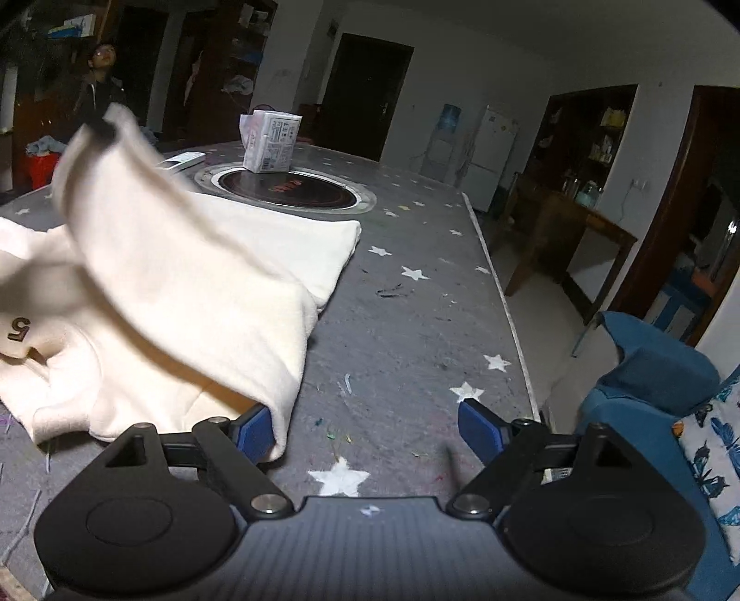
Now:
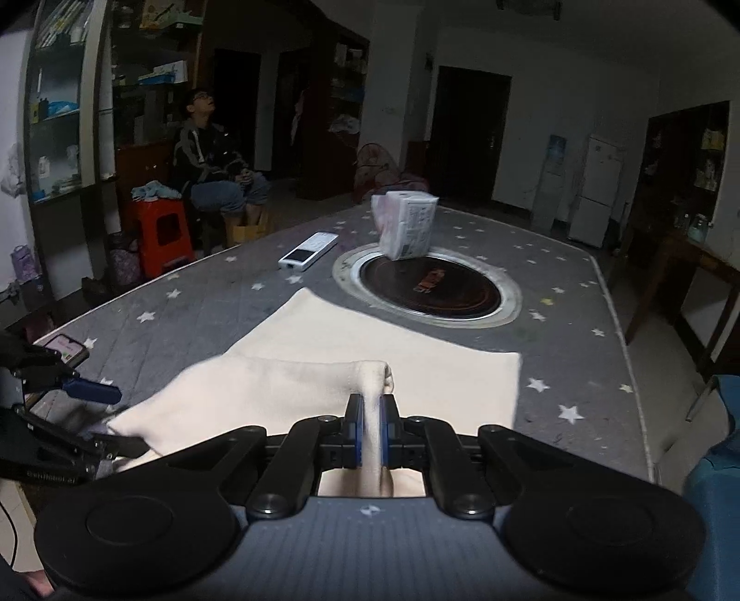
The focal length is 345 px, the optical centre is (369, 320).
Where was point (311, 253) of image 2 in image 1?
[176, 163]
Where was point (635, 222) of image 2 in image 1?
[521, 184]
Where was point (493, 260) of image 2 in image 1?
[355, 179]
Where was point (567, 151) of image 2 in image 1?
[460, 121]
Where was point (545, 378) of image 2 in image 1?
[389, 248]
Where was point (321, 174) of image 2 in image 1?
[209, 135]
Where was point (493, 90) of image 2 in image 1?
[393, 59]
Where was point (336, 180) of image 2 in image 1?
[224, 141]
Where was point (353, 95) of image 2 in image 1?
[251, 56]
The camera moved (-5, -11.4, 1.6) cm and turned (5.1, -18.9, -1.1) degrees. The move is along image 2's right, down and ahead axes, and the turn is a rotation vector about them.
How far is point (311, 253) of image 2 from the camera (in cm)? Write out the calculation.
Same point in image 1: (176, 163)
Lens distortion: too large to triangulate
Depth by eye ≈ 55.7 cm
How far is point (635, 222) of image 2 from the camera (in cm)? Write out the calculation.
Same point in image 1: (521, 184)
Lens distortion: too large to triangulate
Depth by eye ≈ 185.1 cm
